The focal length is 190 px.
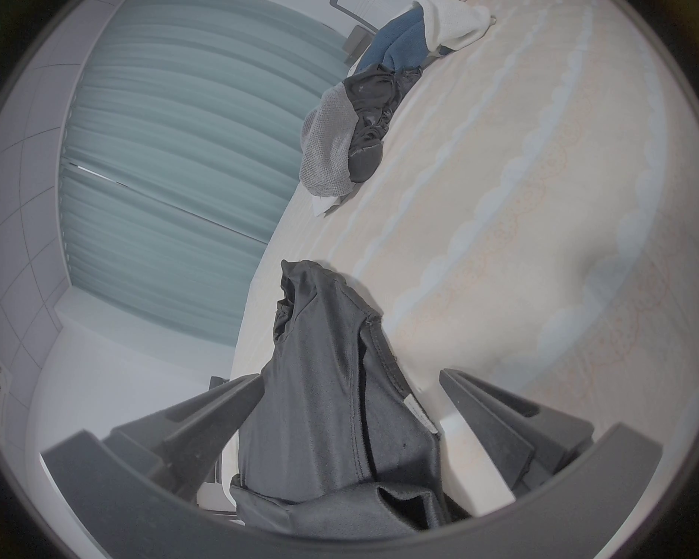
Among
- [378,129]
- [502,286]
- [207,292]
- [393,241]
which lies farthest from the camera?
[207,292]

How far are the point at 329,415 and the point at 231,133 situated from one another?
5.508 ft

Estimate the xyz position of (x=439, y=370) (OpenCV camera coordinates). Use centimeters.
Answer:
(5.1, 5.1, 9.7)

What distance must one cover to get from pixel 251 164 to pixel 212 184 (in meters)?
0.353

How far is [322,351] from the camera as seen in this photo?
0.642 ft

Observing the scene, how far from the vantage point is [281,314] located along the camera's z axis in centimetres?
31.9

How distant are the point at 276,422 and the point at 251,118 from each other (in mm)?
1657

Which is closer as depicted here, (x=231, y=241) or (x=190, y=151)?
(x=190, y=151)

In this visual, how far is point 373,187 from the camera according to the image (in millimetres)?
234

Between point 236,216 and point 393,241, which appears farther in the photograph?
point 236,216

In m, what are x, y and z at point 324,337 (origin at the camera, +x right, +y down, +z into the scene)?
(-0.026, 0.062, 0.200)

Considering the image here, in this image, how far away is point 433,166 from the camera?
0.502 feet

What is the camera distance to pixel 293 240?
1.770ft

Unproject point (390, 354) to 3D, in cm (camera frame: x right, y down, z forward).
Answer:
(2.9, 5.2, 12.8)

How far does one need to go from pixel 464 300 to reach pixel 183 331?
2851 mm

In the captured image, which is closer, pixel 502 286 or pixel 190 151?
pixel 502 286

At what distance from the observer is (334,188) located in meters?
0.257

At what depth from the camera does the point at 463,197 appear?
11.9 centimetres

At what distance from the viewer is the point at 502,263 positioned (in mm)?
87

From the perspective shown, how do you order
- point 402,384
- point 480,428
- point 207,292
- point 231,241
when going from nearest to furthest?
point 480,428 → point 402,384 → point 231,241 → point 207,292

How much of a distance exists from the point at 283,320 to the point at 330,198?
21.6 centimetres

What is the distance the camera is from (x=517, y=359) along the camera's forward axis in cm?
6.7

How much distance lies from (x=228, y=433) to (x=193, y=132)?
1774mm
